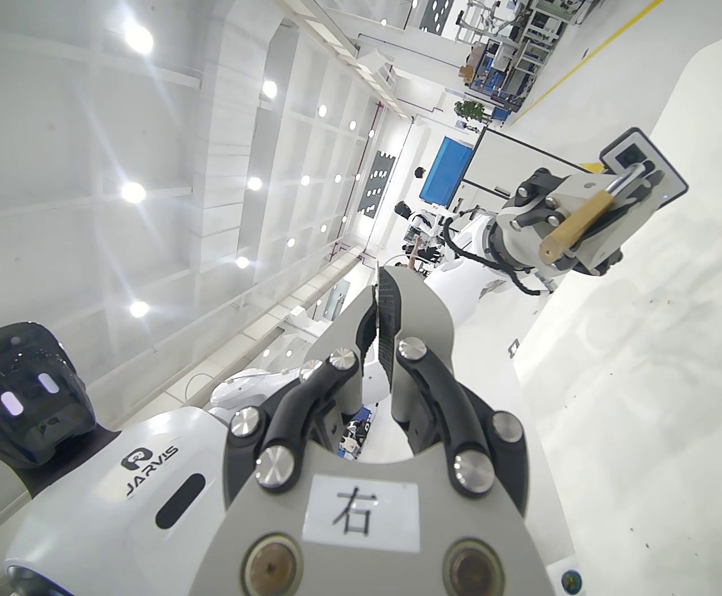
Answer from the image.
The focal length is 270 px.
If I'm looking through this camera, how far away is the surface at <291, 24>?
a. 0.67 m b. 1.23 m c. 2.25 m d. 4.10 m
d.

How much further from the lens than the surface at <617, 293> is the surface at <95, 318>?
a. 5.01 m b. 3.13 m c. 8.03 m d. 12.86 m
b.

Tell me the distance from the viewpoint to the surface at <181, 160>.
a. 2.46 m b. 3.67 m
b.

Can you tell if the surface at <142, 172> is closer to the camera than the surface at <114, 75>?
a. No b. Yes
a.

the depth at the surface at <311, 37>?
a. 6.31 m b. 8.93 m c. 12.64 m d. 4.45 m
d.

